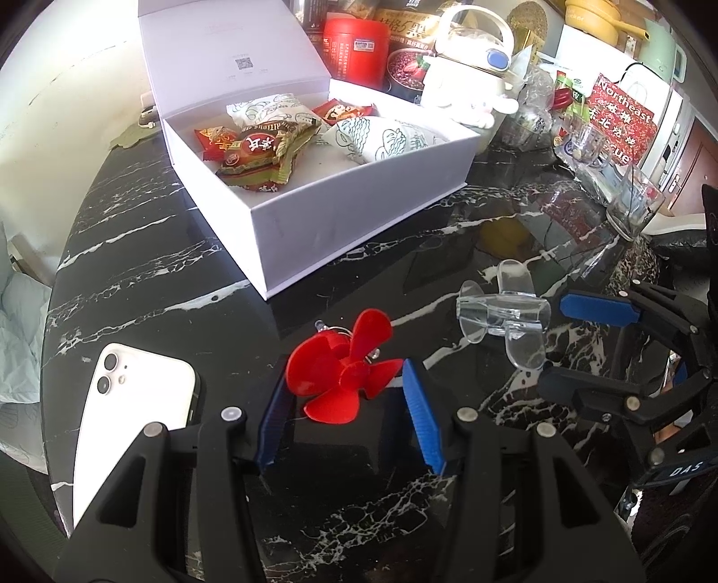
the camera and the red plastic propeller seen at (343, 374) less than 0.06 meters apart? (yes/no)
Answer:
No.
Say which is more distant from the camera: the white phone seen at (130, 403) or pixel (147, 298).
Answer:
I think pixel (147, 298).
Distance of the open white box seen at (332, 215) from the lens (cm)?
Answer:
14.5 centimeters.
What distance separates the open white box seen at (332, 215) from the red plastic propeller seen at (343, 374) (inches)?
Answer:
Somewhere around 3.3 inches.
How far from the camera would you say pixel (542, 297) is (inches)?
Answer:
6.8 inches.
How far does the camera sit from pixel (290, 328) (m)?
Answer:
Depth: 0.142 meters.
